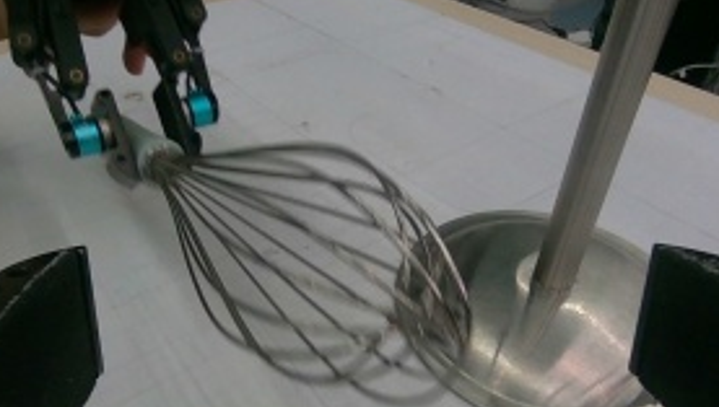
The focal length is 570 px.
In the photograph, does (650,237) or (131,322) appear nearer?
(131,322)

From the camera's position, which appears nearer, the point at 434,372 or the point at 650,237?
the point at 434,372

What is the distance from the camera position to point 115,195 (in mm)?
354

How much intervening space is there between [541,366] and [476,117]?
235 millimetres

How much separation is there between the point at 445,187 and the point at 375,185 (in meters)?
0.044

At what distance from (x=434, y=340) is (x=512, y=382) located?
0.125 ft

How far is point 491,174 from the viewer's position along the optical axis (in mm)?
380

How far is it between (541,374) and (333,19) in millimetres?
466

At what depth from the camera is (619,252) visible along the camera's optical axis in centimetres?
31.1

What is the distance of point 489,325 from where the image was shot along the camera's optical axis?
269 millimetres

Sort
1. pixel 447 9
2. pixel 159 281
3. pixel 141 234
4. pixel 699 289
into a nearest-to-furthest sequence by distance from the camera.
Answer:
pixel 699 289 → pixel 159 281 → pixel 141 234 → pixel 447 9

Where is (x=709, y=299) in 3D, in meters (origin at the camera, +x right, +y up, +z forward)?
(0.047, -0.013, 0.080)

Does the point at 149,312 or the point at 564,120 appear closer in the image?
the point at 149,312

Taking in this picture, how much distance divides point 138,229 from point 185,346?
100 mm

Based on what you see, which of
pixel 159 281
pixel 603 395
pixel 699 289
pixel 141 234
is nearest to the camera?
pixel 699 289

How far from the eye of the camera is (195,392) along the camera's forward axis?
238 mm

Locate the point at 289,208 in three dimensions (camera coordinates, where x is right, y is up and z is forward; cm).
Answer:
(-4.4, -0.3, 34.8)

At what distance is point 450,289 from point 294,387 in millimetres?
95

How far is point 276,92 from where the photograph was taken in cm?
47.6

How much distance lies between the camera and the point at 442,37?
1.878ft

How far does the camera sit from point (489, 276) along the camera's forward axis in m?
0.297

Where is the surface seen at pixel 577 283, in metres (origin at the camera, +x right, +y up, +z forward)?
(0.108, -0.041, 0.291)

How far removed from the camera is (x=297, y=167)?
37.7cm
